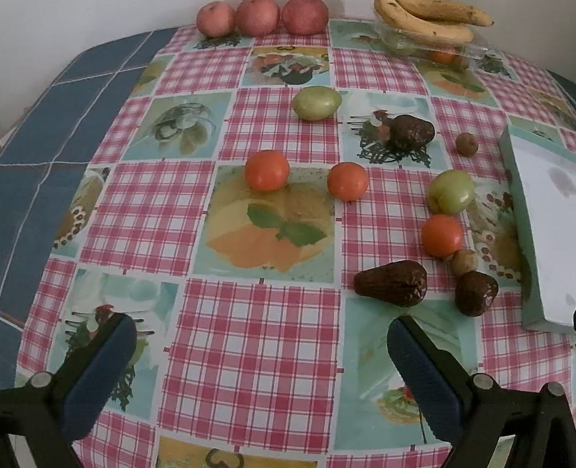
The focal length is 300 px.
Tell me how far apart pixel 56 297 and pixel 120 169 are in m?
0.159

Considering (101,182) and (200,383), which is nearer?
(200,383)

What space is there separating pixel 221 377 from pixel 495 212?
0.296m

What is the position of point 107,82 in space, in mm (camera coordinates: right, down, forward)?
(-305, -262, 404)

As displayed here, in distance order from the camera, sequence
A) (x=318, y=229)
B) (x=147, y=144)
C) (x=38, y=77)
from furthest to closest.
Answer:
(x=38, y=77) → (x=147, y=144) → (x=318, y=229)

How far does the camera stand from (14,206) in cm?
28.4

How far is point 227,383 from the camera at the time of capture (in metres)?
0.195

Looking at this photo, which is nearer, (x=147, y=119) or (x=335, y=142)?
(x=335, y=142)

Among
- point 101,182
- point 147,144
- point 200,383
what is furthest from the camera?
point 147,144

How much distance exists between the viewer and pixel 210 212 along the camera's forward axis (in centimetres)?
26.8

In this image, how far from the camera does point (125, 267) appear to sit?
244 millimetres

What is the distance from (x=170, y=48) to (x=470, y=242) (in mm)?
534

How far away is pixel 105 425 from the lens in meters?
0.171

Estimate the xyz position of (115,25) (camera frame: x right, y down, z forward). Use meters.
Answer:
(-0.372, -0.467, 0.471)

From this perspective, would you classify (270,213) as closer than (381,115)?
Yes

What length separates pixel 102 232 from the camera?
0.262 m

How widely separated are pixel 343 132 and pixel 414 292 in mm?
188

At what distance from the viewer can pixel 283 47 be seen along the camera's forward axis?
15.92 inches

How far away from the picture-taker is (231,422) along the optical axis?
7.11 inches

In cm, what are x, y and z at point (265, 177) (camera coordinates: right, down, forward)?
(-1.9, -4.8, 25.6)

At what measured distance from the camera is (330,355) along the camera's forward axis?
20.5cm

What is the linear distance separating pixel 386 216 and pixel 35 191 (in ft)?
1.389

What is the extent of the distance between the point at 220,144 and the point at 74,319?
0.231 metres
